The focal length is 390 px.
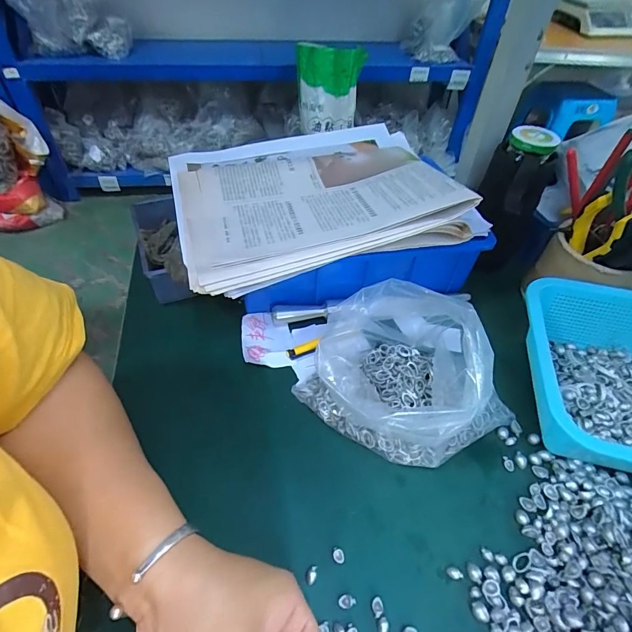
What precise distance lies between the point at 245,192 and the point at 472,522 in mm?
390

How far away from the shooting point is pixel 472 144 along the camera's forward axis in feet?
1.462

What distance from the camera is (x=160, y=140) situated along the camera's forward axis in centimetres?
200.0

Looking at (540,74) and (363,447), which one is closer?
(363,447)

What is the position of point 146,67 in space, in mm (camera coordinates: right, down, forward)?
(-798, -1168, 1815)

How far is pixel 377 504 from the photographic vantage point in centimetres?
31.6

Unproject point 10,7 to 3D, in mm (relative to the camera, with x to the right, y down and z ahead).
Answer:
(-1440, -1453, 1820)

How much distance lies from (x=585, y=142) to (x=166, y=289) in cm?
53.5

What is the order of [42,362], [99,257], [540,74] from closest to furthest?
1. [42,362]
2. [540,74]
3. [99,257]

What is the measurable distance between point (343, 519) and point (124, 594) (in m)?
0.157

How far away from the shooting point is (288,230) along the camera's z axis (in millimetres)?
386

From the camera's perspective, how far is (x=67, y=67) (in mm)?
2040

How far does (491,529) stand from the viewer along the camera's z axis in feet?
1.006

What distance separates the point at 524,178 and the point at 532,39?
0.126 meters

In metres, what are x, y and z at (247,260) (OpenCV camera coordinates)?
(-0.062, -0.050, 0.350)

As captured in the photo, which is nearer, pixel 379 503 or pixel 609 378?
pixel 379 503

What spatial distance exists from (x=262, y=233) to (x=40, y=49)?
249.0cm

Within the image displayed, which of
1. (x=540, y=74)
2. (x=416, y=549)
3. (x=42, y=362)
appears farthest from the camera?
(x=540, y=74)

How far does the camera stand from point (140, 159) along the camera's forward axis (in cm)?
202.4

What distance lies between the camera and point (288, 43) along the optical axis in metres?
1.938

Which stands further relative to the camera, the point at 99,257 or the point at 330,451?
the point at 99,257

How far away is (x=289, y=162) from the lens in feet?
1.551

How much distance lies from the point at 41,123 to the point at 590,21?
2370mm
